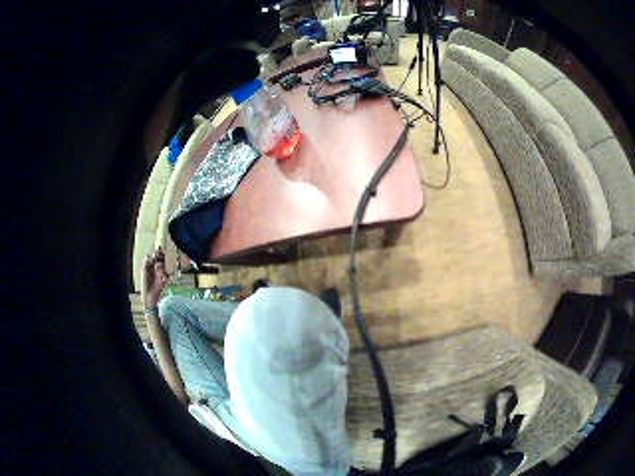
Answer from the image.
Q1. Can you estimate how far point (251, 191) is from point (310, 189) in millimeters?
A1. 151

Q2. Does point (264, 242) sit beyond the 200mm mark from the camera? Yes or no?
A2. yes

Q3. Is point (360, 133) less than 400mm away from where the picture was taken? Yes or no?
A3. yes

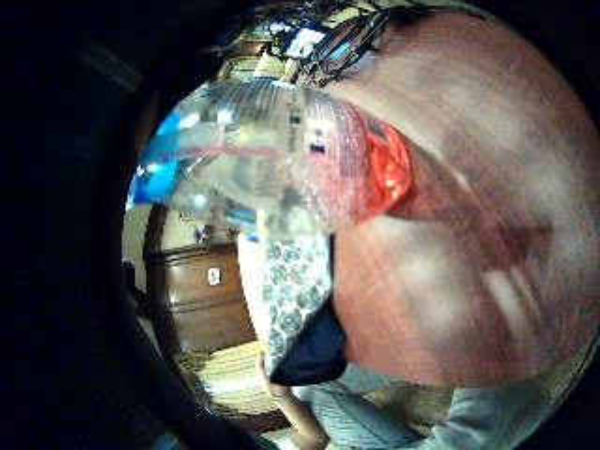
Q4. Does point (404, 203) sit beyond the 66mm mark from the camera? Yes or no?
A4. yes

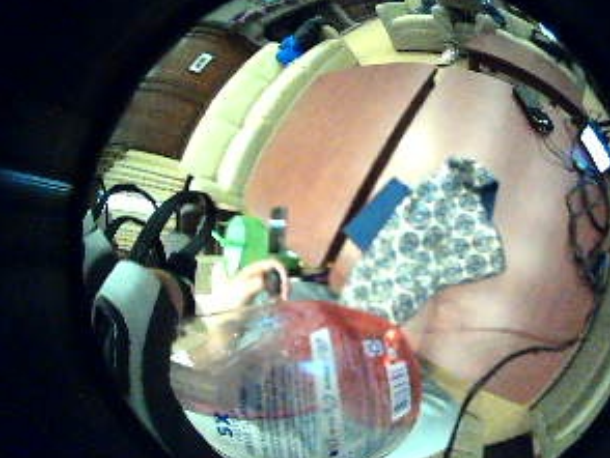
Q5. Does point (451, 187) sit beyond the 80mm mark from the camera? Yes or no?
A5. yes

